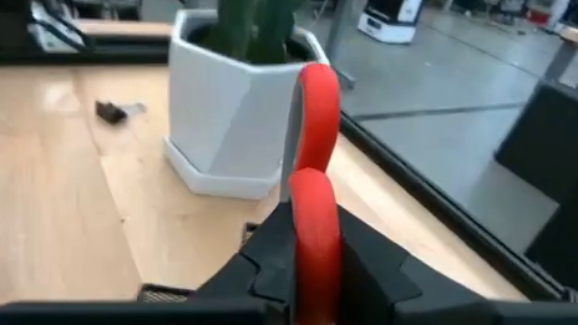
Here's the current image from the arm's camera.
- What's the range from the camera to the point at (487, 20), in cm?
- It's about 510 centimetres away.
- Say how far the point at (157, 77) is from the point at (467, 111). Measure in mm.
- Best guess: 2982 millimetres.
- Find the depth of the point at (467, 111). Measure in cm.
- 309 centimetres or so.
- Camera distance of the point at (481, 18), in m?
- 5.09 metres, roughly.
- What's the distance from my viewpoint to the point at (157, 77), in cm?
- 54 centimetres, roughly.
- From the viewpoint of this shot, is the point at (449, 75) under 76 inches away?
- Nope
